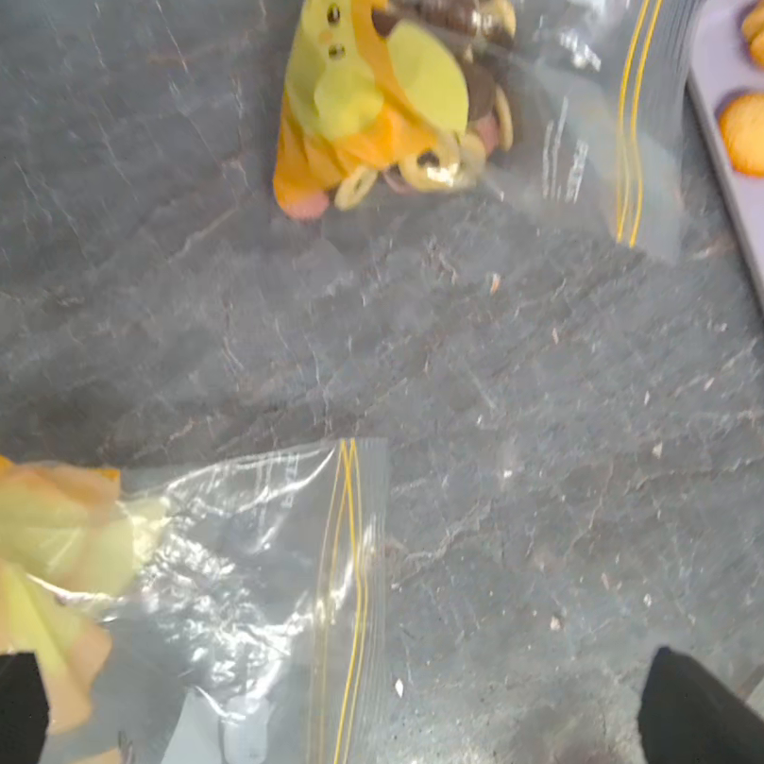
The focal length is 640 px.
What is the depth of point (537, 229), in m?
0.33
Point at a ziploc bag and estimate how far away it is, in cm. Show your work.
Position in the image: (495, 20)
Endpoints: (301, 7), (684, 50)
Size in the image = √((684 - 301)² + (50 - 7)²) = 385 px
True size ≈ 17.3 cm
Distance from the camera = focal length × true size / size in the image = 640 × 17.3 / 385 = 28.8 cm
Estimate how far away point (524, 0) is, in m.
0.28
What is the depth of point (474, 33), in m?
0.28
